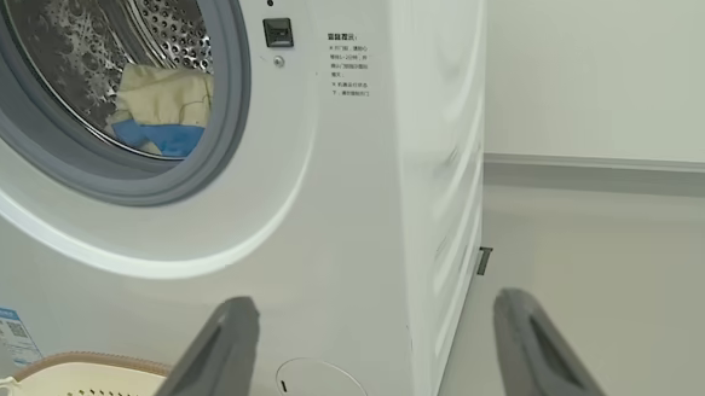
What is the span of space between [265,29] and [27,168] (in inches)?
13.44

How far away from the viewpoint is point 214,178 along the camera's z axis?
22.13 inches

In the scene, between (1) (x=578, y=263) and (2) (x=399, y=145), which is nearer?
(2) (x=399, y=145)

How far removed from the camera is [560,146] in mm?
1112

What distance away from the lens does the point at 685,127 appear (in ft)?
3.395

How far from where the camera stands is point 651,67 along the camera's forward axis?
0.999m

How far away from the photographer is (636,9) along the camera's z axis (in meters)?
0.961

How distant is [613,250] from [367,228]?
0.630 metres

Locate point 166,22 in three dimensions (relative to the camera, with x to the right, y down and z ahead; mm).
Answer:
(-241, -228, 800)

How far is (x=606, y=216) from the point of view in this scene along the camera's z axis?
1.060 metres

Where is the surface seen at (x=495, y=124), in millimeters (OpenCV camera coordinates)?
(267, -138, 1125)

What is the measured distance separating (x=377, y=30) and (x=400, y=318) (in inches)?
10.21

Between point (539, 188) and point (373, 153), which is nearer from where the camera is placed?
point (373, 153)

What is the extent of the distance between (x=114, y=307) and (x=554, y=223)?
0.734m

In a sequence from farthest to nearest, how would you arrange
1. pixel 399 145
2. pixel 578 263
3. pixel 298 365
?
pixel 578 263 → pixel 298 365 → pixel 399 145

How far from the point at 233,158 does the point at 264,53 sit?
108mm

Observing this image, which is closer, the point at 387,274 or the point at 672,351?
the point at 387,274

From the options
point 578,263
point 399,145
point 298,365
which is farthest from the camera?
point 578,263

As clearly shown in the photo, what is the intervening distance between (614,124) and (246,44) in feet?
2.644

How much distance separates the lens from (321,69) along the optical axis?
1.457ft

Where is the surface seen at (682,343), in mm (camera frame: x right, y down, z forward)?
(439, 193, 770)

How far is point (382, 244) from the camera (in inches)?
20.01

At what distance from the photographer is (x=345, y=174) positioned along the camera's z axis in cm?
48.4
